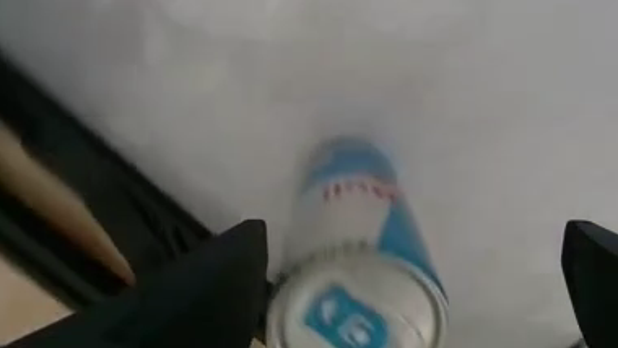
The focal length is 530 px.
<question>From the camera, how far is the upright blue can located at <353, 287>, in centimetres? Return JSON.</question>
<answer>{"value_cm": 15.1}</answer>
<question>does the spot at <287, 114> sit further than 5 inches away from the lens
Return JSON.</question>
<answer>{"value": true}</answer>
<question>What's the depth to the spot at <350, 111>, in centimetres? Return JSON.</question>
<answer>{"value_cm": 26.4}</answer>
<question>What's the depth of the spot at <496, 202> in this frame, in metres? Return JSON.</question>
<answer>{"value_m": 0.276}</answer>
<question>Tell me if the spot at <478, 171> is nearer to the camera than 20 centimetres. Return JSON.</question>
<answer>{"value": false}</answer>
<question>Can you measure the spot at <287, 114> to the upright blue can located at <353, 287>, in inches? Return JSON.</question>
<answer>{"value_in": 5.3}</answer>
